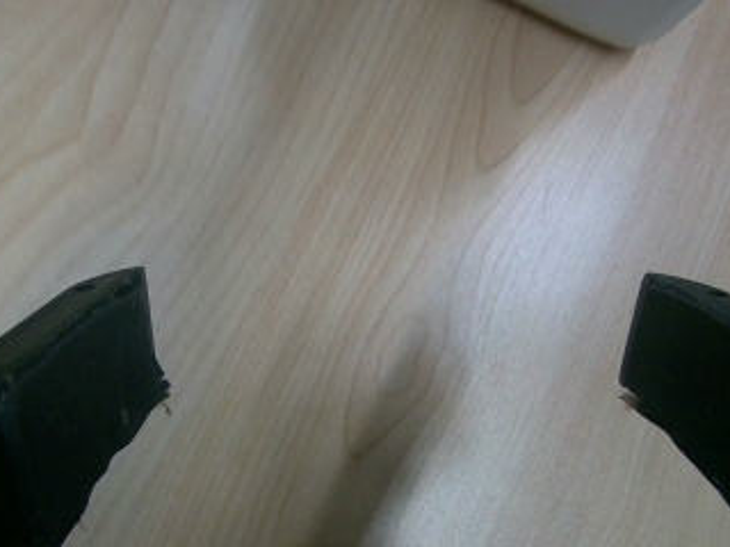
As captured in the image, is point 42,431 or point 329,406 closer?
point 42,431

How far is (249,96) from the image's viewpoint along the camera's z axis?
0.519ft

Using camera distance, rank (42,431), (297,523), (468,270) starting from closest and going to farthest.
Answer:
(42,431)
(297,523)
(468,270)

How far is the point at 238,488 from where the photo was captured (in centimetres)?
13.4

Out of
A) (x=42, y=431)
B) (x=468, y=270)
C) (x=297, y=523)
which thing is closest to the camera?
(x=42, y=431)

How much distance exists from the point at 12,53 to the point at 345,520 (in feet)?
0.58

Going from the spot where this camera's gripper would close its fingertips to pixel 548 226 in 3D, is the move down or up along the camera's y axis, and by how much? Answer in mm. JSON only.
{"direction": "up", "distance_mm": 22}

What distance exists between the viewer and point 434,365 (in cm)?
14.7

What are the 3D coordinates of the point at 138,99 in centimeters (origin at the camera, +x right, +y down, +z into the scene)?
(-7.2, -5.6, 15.4)

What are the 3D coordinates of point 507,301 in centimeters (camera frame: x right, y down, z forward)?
(4.3, 0.9, 15.3)

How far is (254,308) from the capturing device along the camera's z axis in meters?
0.14

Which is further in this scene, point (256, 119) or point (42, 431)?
point (256, 119)

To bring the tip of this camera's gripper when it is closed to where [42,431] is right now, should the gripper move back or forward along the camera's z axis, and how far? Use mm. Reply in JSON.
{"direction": "back", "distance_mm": 52}

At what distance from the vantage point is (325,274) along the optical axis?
0.488ft

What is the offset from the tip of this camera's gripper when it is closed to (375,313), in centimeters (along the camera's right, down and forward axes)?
(-0.1, 0.4, 3.4)

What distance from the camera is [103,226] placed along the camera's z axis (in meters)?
0.14

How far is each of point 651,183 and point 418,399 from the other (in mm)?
106

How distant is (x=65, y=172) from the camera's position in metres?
0.15

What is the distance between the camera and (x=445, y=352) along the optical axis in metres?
0.15

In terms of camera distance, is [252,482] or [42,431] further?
[252,482]

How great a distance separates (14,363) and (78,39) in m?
0.14

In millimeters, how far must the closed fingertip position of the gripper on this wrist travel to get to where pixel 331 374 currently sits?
39

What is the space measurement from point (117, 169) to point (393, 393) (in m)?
0.11

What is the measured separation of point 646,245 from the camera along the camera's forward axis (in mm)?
163

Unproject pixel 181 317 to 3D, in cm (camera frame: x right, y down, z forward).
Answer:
(-5.4, 1.3, 14.2)

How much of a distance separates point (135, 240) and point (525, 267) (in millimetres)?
119

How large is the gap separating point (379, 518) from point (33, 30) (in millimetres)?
186
